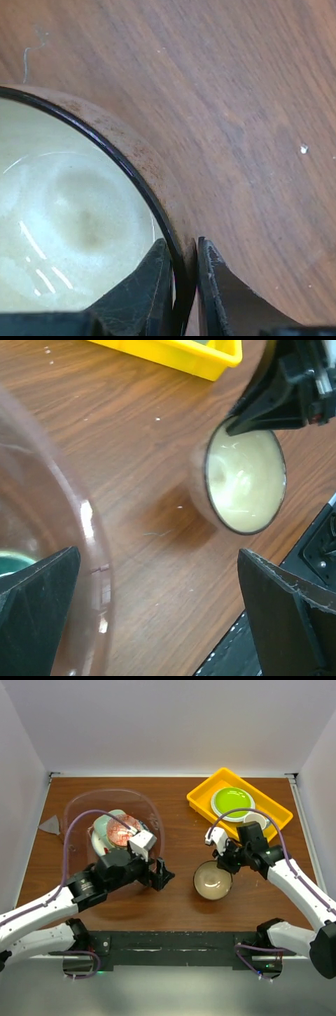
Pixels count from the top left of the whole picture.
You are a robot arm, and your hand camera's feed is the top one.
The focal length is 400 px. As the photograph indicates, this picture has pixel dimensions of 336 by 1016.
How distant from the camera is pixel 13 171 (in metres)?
0.179

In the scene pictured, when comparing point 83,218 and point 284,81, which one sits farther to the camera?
point 284,81

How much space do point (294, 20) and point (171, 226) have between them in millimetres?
181

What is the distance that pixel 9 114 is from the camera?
15.1 centimetres

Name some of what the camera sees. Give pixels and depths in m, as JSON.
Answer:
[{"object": "bowl", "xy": [9, 214], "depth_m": 0.185}]

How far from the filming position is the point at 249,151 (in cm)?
25.1

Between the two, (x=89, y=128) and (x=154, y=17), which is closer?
(x=89, y=128)

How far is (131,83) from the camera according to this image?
24.7 centimetres

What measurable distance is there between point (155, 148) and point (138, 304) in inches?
6.76

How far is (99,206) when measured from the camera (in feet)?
0.605

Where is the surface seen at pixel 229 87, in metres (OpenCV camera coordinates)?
(0.038, -0.049, 0.248)

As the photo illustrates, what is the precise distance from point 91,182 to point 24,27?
0.391ft

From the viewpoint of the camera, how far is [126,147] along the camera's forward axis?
0.427 ft

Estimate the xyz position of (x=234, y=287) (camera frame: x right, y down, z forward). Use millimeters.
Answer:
(16, 29, 93)

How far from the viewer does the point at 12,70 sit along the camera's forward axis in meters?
0.246

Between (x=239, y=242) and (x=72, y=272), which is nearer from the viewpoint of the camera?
(x=72, y=272)

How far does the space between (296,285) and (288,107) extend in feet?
0.384

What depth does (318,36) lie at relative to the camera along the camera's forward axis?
24.6 centimetres
